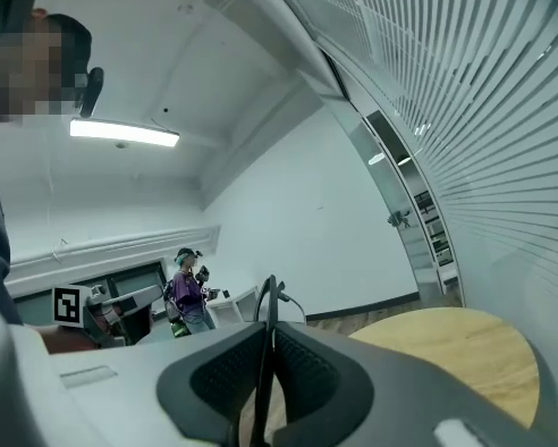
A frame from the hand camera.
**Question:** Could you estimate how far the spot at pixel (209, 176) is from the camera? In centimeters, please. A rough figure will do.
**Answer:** The depth is 312 cm.

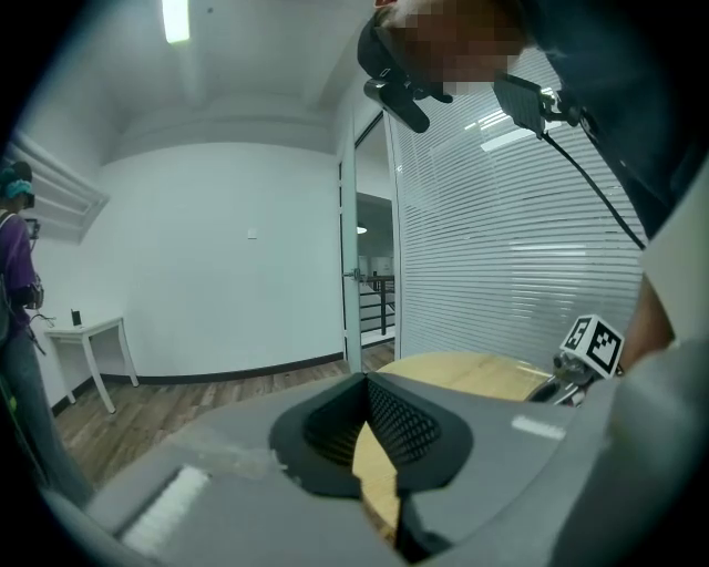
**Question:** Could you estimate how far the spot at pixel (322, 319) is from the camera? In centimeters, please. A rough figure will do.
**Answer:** The depth is 176 cm.

